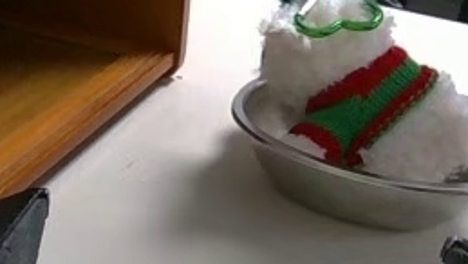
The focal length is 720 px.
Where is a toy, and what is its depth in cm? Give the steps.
Pixel: (362, 107)
Edge pixels: (287, 143), (391, 35)
Apparent size = √((391 - 287)² + (143 - 35)²) = 150 px
True size ≈ 7.3 cm
Distance = focal length · true size / apparent size = 720 · 7.3 / 150 = 35.0 cm
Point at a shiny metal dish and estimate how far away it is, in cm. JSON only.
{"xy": [358, 198], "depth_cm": 34.1}
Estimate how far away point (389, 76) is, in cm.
34.4
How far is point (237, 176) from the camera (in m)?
0.385
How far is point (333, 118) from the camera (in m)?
0.356
